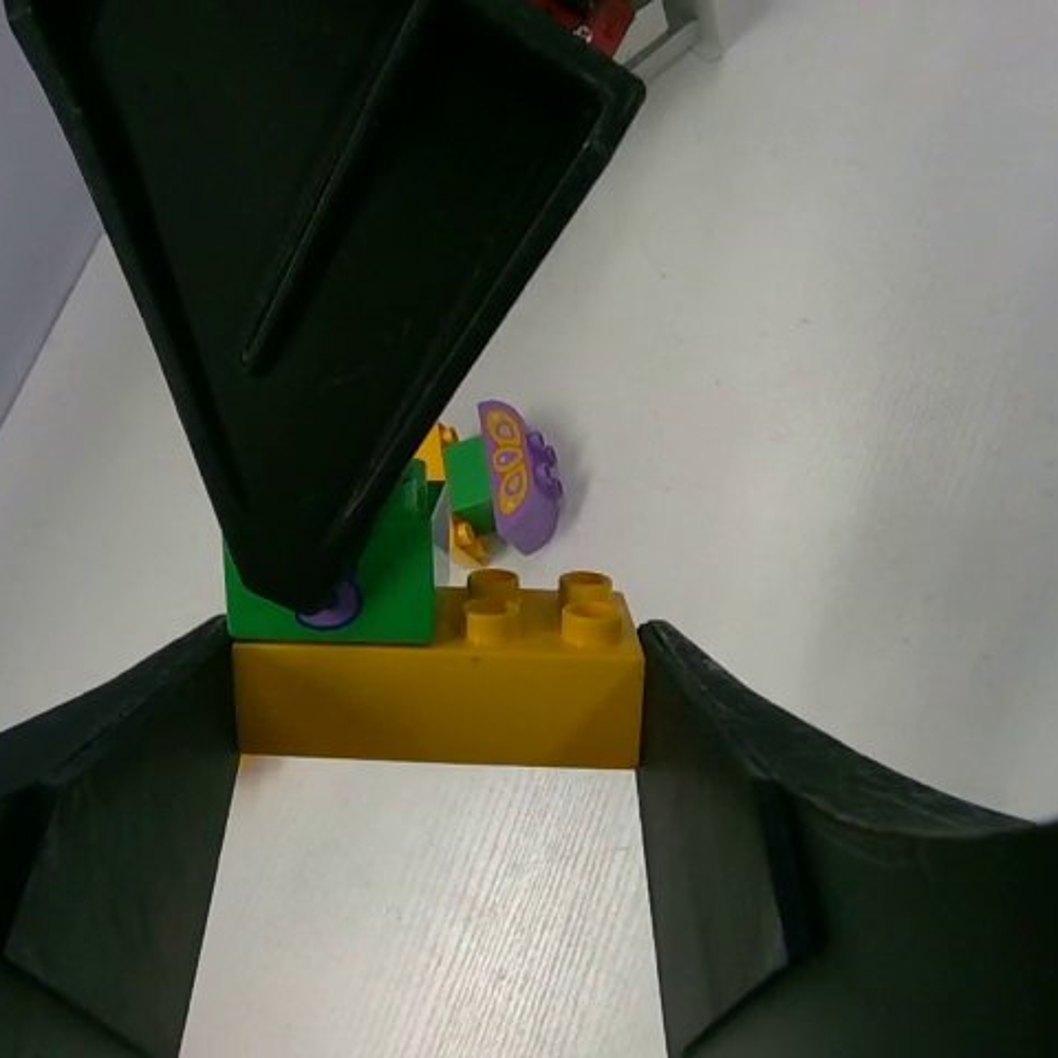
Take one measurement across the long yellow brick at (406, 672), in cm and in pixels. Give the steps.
True span ≈ 6.1 cm
Endpoints: (234, 667), (641, 681)
Span in the image = √((641 − 234)² + (681 − 667)²) = 407 px
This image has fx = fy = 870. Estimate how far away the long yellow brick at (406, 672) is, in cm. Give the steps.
Depth = focal length × true span / span in the image = 870 × 6.1 / 407 = 13.0 cm
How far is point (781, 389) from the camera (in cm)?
35.4
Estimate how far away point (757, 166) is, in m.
0.39
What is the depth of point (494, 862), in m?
0.34
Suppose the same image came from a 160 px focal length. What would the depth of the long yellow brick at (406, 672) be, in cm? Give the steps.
Depth = focal length × true span / span in the image = 160 × 6.1 / 407 = 2.4 cm
